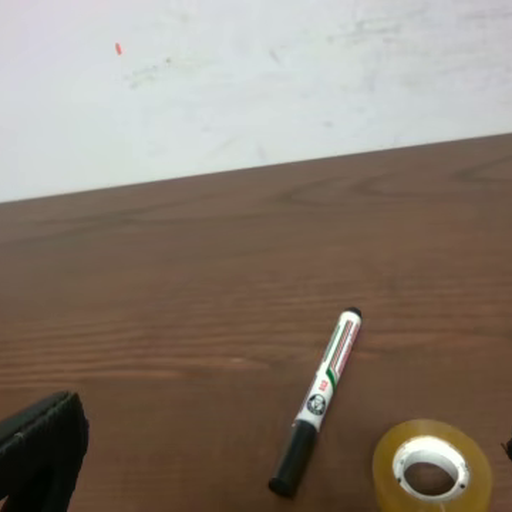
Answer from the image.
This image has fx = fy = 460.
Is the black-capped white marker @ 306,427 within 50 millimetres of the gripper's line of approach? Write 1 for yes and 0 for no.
0
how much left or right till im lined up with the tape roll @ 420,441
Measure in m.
0.064 metres right to line up with the tape roll @ 420,441.
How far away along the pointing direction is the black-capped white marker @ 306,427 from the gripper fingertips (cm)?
The black-capped white marker @ 306,427 is 11.8 centimetres ahead.
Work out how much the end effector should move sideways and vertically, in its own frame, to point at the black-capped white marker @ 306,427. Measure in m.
To center the black-capped white marker @ 306,427 on the tool axis, the gripper moves 0.007 metres right and 0.126 metres down.
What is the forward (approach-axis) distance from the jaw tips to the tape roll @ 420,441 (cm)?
The tape roll @ 420,441: 9.7 centimetres.
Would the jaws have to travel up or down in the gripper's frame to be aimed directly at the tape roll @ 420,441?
In the tool frame, the vertical direction toward the tape roll @ 420,441 is down.
